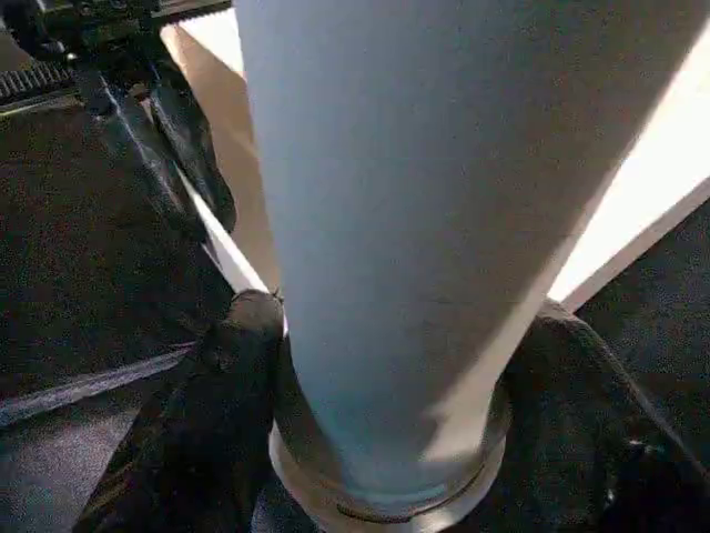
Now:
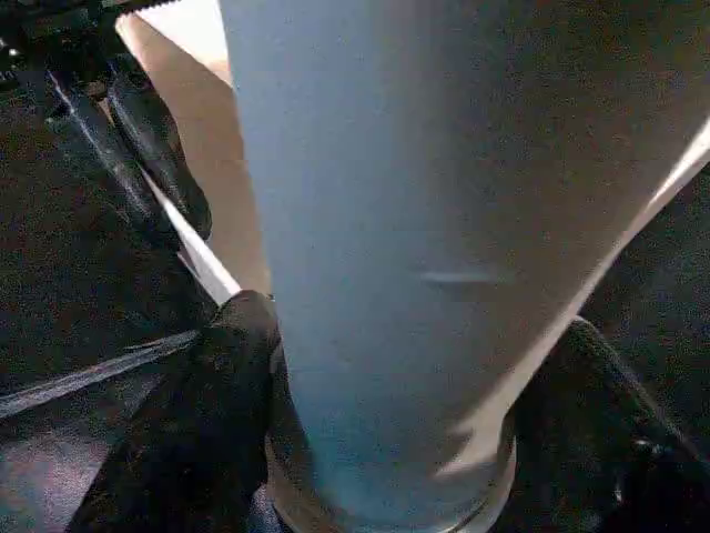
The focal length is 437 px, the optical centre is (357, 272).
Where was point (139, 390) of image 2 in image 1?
hidden
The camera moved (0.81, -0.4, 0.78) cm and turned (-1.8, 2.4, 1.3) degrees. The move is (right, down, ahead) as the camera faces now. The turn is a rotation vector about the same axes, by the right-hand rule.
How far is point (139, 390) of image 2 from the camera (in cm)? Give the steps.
Same point in image 1: hidden, so can't triangulate
Estimated depth: about 16.7 cm
